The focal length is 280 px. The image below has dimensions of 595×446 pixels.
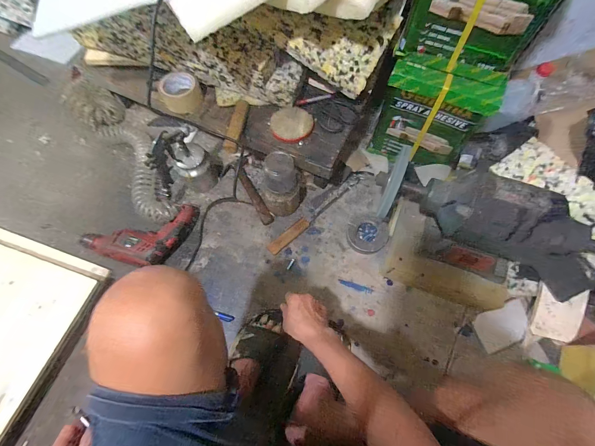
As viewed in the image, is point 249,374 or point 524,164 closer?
point 249,374

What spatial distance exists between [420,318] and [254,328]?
0.41 m

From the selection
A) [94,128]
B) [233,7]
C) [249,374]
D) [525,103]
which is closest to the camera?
[233,7]

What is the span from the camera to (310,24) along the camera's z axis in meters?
0.65

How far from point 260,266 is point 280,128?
1.192ft

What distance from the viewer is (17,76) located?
3.789 feet

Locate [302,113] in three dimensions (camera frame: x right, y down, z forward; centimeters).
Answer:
(1.2, -27.3, 70.9)

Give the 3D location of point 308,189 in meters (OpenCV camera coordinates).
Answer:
(0.032, -0.101, 0.858)

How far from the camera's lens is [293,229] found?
2.644 feet

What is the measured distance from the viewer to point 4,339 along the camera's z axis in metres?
0.66

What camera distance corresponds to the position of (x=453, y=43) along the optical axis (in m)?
0.59

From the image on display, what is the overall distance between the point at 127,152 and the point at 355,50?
765mm

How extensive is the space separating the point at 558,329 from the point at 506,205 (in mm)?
406

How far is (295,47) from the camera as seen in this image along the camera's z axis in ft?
2.08

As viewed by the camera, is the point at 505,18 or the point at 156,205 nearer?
the point at 505,18

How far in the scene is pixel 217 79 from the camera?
2.413 feet

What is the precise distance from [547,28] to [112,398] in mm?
1123

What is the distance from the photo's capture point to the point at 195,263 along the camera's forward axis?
30.54 inches

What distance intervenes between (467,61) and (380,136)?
0.30 m

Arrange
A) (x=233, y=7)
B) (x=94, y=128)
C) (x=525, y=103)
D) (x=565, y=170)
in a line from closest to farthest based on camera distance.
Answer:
(x=233, y=7) → (x=565, y=170) → (x=525, y=103) → (x=94, y=128)

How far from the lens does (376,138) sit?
0.88 m

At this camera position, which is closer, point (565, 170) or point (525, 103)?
point (565, 170)

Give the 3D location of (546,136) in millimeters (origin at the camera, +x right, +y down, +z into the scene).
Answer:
(631, -219, 719)
